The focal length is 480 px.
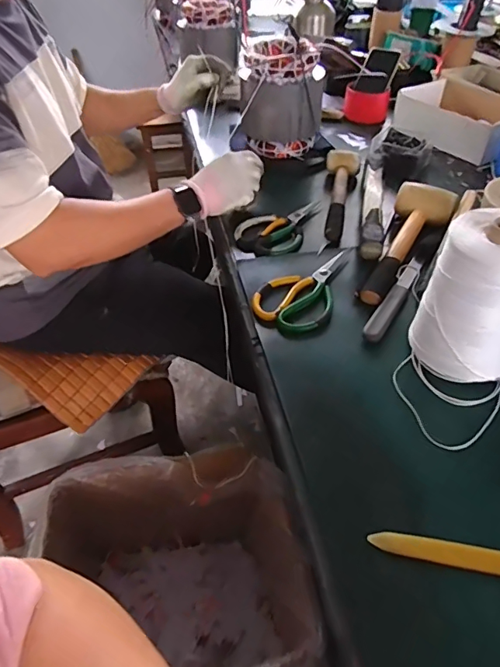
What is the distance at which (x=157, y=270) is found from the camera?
34.82 inches

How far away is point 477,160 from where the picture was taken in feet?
3.247

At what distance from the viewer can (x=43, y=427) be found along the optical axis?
925 mm

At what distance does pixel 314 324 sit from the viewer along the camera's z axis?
1.989ft

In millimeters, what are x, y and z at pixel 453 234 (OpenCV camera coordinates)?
(203, -99, 475)

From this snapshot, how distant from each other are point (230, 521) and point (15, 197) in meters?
0.804

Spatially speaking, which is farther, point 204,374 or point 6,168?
point 204,374

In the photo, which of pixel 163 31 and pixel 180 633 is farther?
pixel 163 31

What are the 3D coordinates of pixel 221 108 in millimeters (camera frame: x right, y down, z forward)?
(-75, -593, 1253)

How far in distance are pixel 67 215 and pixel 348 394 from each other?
44.7 cm

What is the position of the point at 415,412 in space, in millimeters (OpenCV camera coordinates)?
(178, 85, 512)

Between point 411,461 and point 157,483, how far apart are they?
0.480 meters

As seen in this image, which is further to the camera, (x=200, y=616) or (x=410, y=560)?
(x=200, y=616)

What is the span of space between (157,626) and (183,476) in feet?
1.098

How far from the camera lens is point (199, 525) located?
3.477 ft

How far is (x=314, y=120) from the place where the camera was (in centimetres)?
89.8

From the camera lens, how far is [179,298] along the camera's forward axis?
3.032ft

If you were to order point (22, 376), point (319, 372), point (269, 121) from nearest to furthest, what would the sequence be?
point (319, 372) → point (22, 376) → point (269, 121)

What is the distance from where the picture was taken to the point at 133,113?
3.384 feet

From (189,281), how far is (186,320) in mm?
82

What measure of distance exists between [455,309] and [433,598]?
266mm

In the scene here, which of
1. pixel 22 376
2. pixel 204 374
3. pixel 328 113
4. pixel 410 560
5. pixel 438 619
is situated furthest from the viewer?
pixel 204 374

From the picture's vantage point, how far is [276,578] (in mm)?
1009
